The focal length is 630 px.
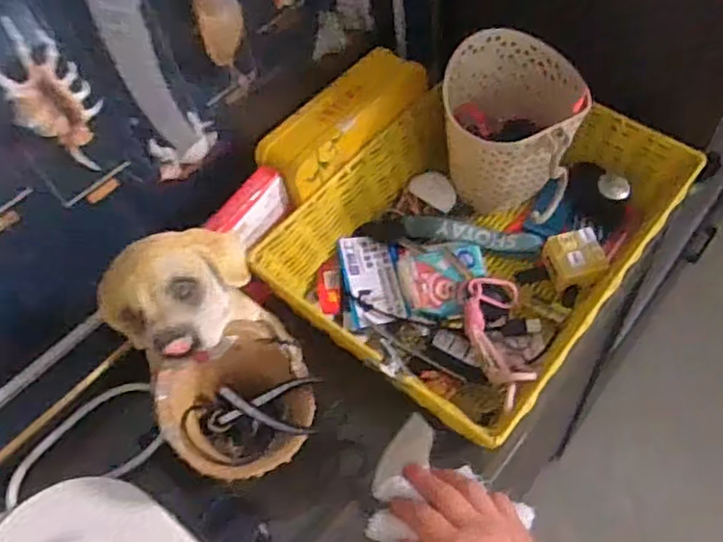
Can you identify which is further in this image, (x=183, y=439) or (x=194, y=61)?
(x=194, y=61)

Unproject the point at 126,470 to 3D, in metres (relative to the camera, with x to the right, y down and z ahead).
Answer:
(-0.177, 0.154, 0.514)

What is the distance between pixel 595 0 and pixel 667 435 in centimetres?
108.3

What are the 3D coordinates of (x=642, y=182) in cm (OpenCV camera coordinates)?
(26.5, -8.4, 56.3)

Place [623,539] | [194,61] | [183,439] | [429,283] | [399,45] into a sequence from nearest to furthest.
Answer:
[183,439] < [194,61] < [429,283] < [399,45] < [623,539]

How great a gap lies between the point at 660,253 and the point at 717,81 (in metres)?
0.738

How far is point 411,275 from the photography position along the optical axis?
55.9cm

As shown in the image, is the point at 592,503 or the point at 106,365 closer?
the point at 106,365

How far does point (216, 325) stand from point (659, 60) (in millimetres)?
444

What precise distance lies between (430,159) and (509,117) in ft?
0.322

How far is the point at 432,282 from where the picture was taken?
1.849 feet

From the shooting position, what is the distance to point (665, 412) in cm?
133.0

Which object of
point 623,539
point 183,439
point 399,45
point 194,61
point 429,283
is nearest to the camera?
point 183,439

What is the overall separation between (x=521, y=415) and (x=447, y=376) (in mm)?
105

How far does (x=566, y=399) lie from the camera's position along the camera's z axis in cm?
132.6

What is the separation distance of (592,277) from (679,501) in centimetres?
95.1

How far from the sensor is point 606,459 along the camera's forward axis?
130.5 cm

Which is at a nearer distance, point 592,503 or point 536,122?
point 536,122

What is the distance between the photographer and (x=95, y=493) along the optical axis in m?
0.498

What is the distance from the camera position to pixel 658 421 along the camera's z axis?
4.384 ft

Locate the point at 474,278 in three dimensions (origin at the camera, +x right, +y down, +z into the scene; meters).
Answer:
(0.100, 0.007, 0.544)

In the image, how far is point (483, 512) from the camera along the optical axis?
0.437 meters

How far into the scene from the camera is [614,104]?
1.893 feet
